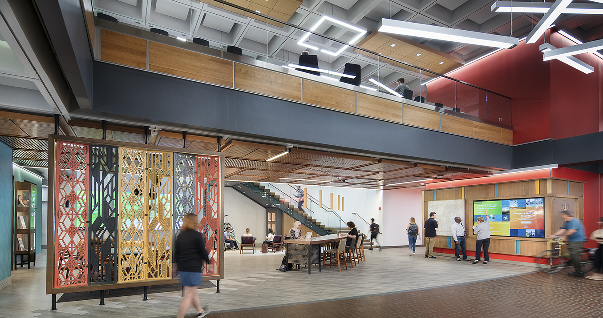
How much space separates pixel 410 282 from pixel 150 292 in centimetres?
559

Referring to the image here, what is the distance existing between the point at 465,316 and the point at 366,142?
14.2ft

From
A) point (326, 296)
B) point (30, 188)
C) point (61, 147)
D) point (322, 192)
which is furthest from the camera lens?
point (322, 192)

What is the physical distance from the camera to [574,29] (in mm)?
11170

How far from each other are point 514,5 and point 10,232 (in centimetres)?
1135

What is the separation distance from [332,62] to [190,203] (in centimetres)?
847

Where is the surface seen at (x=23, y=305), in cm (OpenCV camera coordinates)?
(-467, 247, 579)

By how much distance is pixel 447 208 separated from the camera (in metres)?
13.5

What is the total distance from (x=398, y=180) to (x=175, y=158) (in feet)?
33.8

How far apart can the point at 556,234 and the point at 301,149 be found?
23.8 feet

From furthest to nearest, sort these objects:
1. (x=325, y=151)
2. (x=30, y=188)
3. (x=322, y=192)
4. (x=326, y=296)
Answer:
(x=322, y=192)
(x=30, y=188)
(x=325, y=151)
(x=326, y=296)

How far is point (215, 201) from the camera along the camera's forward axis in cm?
682

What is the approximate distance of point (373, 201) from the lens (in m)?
18.3

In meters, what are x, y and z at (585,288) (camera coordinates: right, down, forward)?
(6.04, 2.76, 7.28)

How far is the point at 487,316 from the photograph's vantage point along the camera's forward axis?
17.3 feet

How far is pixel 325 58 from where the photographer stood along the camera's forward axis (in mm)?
12311

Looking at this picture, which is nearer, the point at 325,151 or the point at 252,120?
the point at 252,120

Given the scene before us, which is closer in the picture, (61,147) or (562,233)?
(61,147)

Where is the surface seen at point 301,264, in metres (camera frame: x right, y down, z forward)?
(-0.01, 3.25, 10.52)

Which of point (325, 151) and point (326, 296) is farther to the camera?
point (325, 151)

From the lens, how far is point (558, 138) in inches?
416

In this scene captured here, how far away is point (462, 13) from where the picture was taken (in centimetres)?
1002

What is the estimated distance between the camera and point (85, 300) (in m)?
6.02
